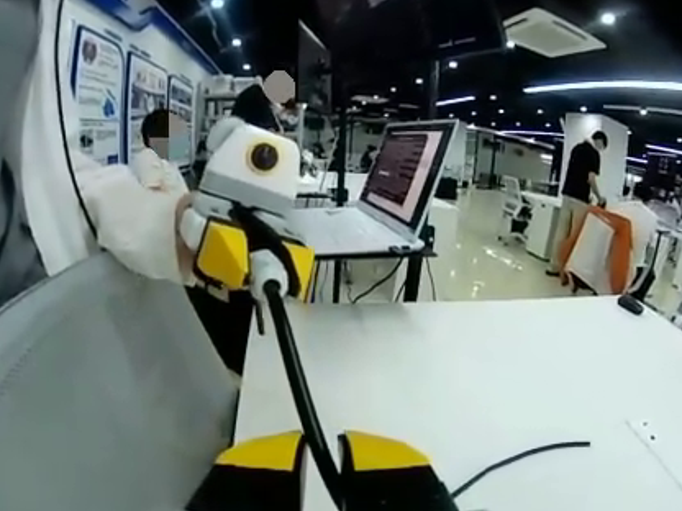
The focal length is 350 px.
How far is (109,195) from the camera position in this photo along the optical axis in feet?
0.924

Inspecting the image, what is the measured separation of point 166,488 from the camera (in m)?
0.239

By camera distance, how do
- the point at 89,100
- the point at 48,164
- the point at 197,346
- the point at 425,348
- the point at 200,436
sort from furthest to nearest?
the point at 89,100 > the point at 425,348 > the point at 197,346 > the point at 200,436 > the point at 48,164

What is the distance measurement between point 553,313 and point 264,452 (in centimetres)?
83.7

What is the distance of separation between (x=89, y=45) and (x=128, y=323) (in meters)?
2.177

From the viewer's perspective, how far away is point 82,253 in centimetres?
26.2

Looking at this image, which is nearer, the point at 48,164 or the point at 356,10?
the point at 48,164

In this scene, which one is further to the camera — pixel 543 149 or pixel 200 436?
pixel 543 149

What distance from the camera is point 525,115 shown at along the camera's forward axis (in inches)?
179.45

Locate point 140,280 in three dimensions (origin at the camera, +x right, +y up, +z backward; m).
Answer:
(-0.213, -0.024, -0.322)

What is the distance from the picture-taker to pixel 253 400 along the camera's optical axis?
0.419 m

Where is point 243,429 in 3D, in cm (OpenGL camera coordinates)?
(-11.6, -20.8, -36.5)

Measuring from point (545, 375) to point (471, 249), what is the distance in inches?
135.62

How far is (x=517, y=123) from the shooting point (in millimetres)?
4621

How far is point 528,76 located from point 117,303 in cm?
526.7

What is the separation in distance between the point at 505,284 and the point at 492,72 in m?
3.238

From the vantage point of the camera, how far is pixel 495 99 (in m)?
4.556

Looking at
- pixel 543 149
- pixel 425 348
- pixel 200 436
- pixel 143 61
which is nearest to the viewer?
pixel 200 436

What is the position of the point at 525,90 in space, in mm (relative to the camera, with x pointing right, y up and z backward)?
(2696, 2452, -4137)

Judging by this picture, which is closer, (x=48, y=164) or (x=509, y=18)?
(x=48, y=164)

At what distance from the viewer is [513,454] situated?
333mm

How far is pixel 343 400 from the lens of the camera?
43.3 cm

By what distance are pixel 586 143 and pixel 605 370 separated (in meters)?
2.992
